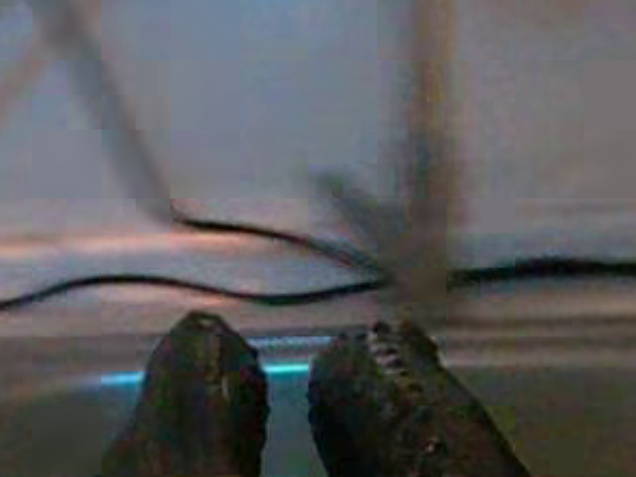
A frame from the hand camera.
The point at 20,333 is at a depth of 43.1 centimeters.
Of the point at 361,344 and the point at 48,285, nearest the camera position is the point at 361,344.
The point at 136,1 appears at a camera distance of 43.3 centimeters.
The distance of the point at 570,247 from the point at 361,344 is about 38.3 centimeters.
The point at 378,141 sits 44.2 centimeters from the camera.
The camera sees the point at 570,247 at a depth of 45.6 centimeters.
